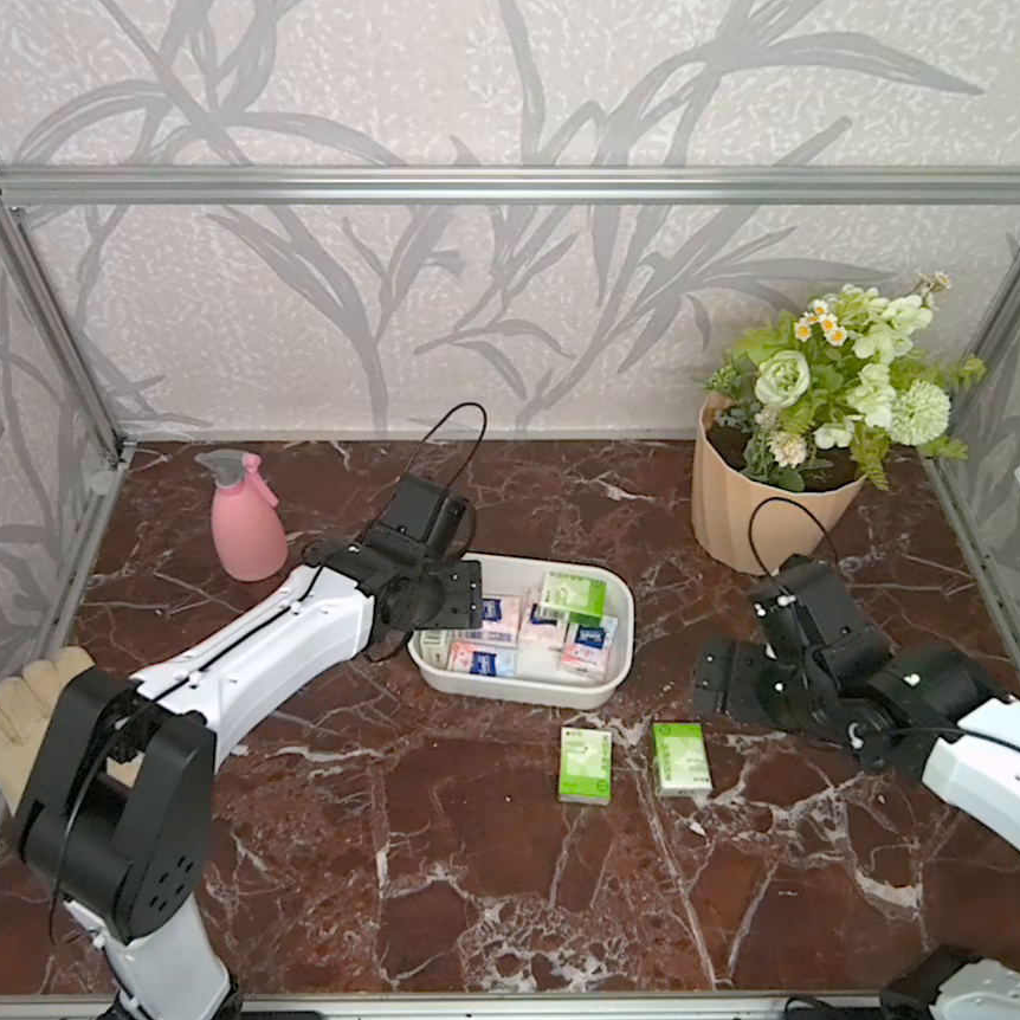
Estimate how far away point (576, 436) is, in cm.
124.8
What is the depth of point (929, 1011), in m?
0.639
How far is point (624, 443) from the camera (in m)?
1.229
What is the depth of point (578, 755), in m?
0.902
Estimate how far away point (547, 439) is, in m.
1.235
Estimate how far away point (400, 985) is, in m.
0.789
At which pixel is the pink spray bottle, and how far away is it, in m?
(250, 541), 1.047 m
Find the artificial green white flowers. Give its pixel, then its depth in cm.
(807, 383), 89.7 cm
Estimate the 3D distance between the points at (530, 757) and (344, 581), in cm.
39.6
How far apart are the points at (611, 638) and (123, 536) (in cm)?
63.6
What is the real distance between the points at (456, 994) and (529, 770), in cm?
22.3
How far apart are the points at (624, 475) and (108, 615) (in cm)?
68.1
